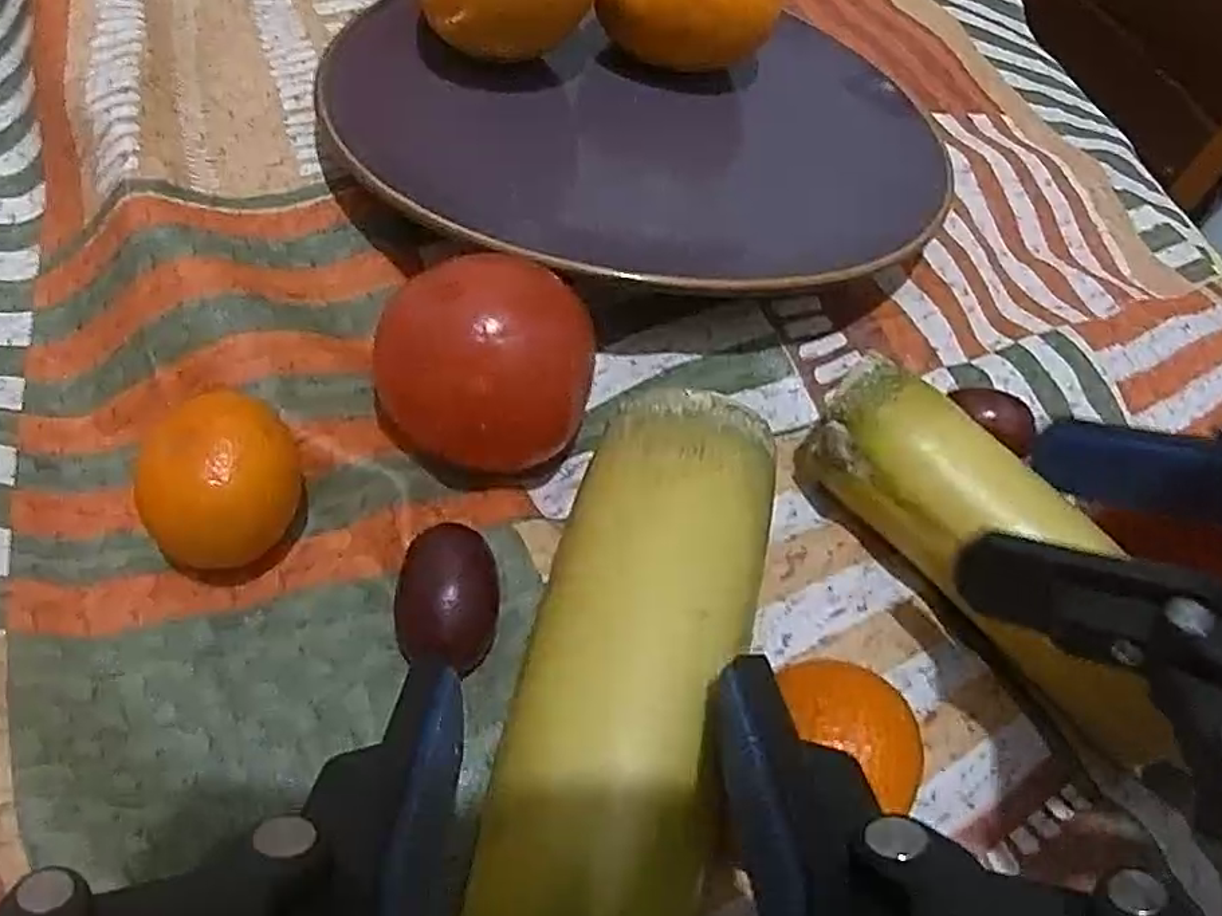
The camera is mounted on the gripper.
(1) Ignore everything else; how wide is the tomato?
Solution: Roughly 0.045 m.
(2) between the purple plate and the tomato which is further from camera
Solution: The purple plate.
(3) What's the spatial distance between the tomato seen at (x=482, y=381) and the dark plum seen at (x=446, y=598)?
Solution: Roughly 0.042 m.
